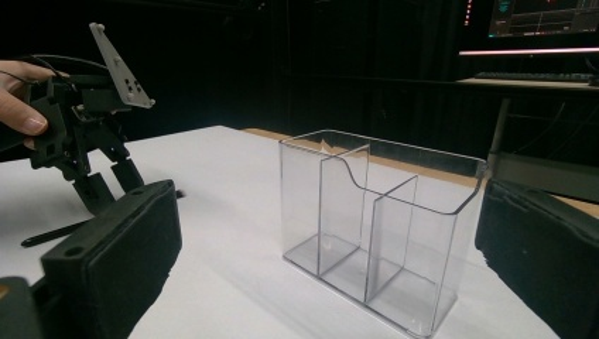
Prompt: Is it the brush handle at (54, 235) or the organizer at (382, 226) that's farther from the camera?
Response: The brush handle.

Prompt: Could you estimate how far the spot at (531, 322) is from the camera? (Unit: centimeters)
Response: 19.6 centimeters.

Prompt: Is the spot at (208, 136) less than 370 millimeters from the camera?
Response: No.

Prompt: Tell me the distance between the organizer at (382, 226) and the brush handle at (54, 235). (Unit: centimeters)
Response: 30.0 centimeters.

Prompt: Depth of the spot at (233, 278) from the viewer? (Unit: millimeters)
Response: 236 millimeters.

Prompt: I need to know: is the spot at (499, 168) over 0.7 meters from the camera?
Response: Yes.

